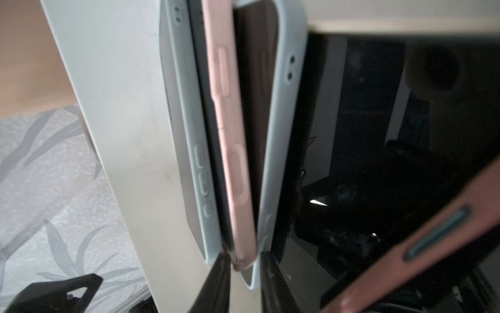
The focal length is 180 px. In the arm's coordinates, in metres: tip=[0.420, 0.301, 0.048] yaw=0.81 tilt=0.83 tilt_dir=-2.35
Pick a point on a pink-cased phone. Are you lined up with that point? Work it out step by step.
Pink-cased phone: pixel (214, 15)
Spot straight below the gripper: (245, 258)
Gap right in the picture ≈ -0.021 m
Gap up in the picture ≈ 0.103 m
Picture right, in the arm's axes = (cos(yaw), sin(yaw)) = (cos(0.81), sin(0.81)) = (0.689, 0.724)
Picture up, in the arm's axes = (-sin(yaw), cos(yaw)) = (-0.724, 0.689)
Move = gap right * picture right + gap up * picture up = -0.021 * (0.689, 0.724) + 0.103 * (-0.724, 0.689) = (-0.089, 0.056) m
Goal = tip + move = (0.420, 0.301) + (-0.089, 0.056) = (0.331, 0.357) m
Distance to move = sqrt((-0.089)^2 + 0.056^2) = 0.105 m
Lined up (within 0.02 m)? 0.105 >= 0.02, so no
